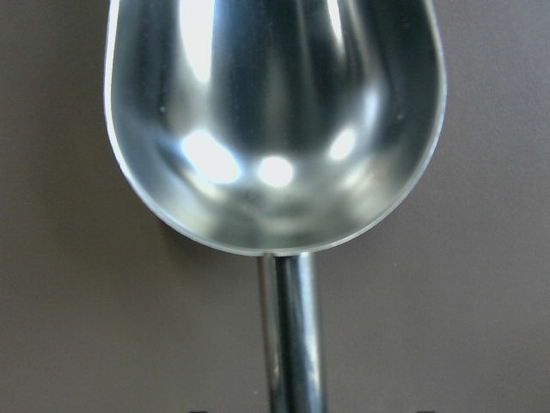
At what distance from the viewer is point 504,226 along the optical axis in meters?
0.16

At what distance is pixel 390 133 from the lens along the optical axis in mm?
140

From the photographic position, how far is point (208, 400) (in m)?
0.17

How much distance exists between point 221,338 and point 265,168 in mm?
77

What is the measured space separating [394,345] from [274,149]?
9.8 centimetres

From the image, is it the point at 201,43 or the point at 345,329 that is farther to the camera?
the point at 345,329

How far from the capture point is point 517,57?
149 millimetres

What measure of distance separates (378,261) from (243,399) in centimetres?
8.4

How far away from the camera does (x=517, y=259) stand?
0.16 m

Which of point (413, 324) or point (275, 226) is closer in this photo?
point (275, 226)

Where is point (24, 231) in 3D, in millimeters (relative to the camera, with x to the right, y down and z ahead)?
(-103, 11, 163)

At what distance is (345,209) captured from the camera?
135mm

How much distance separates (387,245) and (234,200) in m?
0.07

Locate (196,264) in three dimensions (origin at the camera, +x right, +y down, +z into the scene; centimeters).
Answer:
(-3.3, 2.4, 16.3)

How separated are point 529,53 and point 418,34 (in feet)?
0.16

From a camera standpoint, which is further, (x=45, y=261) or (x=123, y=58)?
(x=45, y=261)

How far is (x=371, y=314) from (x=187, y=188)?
93 millimetres

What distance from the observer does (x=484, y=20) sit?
0.15 meters

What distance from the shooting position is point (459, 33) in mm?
148

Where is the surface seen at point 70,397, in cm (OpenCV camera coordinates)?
(-9.1, 8.5, 17.5)

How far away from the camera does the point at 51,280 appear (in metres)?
0.17
